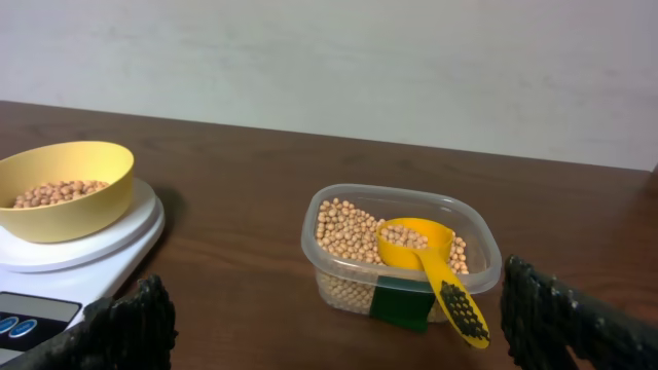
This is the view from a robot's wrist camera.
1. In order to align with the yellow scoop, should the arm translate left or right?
Right
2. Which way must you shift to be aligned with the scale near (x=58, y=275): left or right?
Left
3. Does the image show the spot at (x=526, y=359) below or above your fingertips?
Below
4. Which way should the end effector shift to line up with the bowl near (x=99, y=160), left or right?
Left
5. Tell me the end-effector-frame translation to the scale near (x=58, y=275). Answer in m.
Left: 0.222m / down: 0.112m / forward: 0.143m
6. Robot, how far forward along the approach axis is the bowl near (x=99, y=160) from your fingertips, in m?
0.249m
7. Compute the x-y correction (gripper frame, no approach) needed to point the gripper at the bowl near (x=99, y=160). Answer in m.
Left: 0.237m / down: 0.050m
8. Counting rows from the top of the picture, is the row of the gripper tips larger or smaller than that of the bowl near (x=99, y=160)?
Larger
